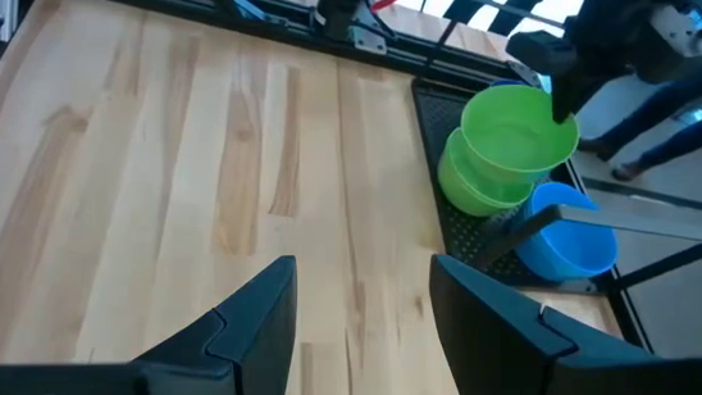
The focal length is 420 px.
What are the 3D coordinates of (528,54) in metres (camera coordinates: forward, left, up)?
(0.377, -0.157, 0.127)

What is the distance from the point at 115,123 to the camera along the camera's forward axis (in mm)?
422

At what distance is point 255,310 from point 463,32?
80.7cm

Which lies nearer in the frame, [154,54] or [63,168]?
[63,168]

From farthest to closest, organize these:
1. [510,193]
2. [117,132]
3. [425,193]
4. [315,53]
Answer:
[315,53]
[425,193]
[510,193]
[117,132]

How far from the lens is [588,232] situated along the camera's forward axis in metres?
0.543

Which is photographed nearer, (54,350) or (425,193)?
(54,350)

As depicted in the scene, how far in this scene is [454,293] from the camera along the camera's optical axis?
91mm

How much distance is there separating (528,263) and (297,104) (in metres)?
0.348

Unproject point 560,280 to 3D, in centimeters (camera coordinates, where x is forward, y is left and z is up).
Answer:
(50.8, -25.2, -10.0)

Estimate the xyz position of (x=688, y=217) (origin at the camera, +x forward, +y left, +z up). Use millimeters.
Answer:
(2333, -1849, -111)

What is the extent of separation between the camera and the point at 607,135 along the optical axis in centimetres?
231.6

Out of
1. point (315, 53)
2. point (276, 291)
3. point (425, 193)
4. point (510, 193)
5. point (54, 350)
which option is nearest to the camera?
point (276, 291)

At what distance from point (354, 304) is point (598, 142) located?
235.2 centimetres

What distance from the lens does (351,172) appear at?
19.76 inches

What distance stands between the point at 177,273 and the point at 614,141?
2495mm

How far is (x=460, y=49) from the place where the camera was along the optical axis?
708mm

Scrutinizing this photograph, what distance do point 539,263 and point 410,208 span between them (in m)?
0.168

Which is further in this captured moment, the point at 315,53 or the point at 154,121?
the point at 315,53

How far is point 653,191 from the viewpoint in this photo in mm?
2353

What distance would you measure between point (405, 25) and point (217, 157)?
1.424 ft

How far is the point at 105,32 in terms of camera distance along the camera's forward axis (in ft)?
1.582

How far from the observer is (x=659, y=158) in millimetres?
2250
